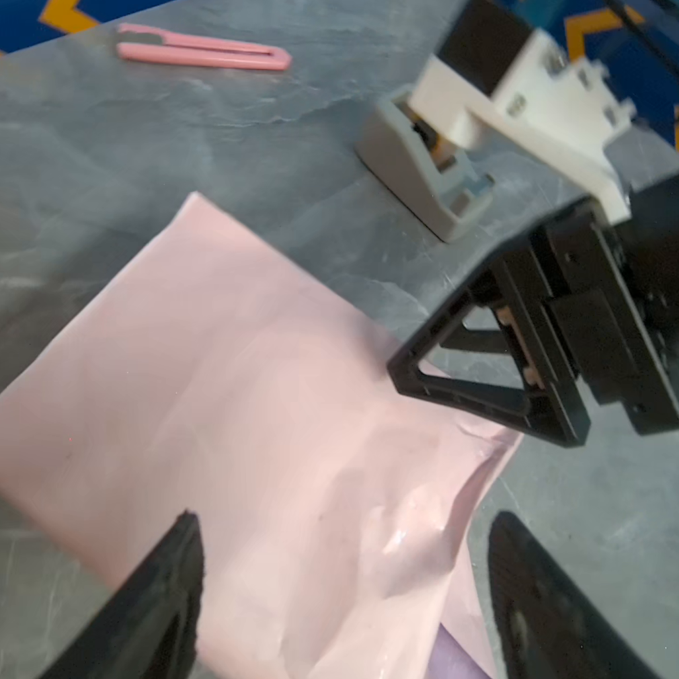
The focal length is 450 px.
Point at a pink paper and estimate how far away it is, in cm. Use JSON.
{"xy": [208, 417], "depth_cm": 19.4}
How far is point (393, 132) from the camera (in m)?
0.348
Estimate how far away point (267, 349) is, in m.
0.214
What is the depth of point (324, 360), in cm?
21.7
